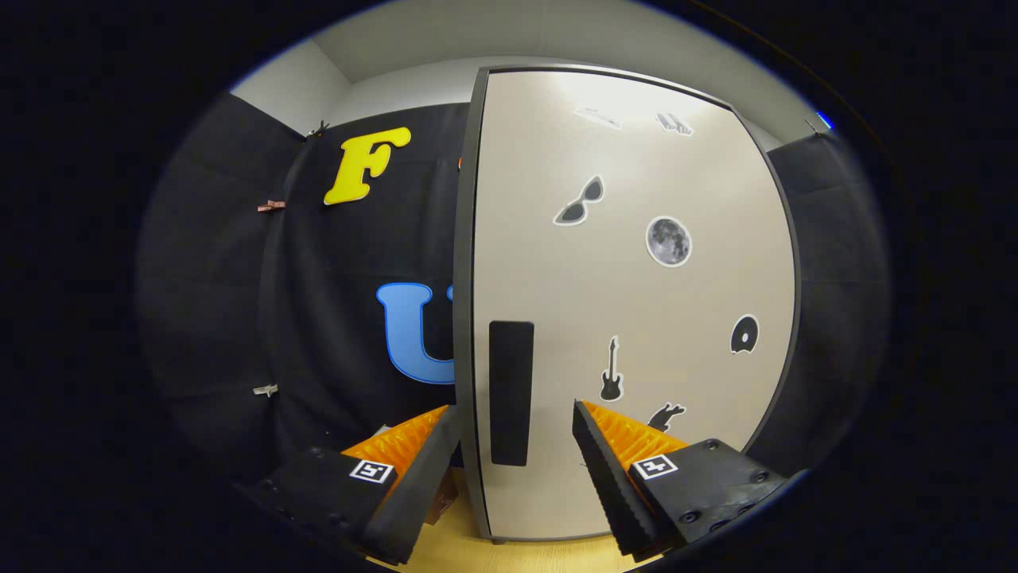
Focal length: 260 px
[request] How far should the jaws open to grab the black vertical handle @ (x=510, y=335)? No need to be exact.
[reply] 3 centimeters
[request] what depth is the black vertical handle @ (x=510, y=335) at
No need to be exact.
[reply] 19 centimeters
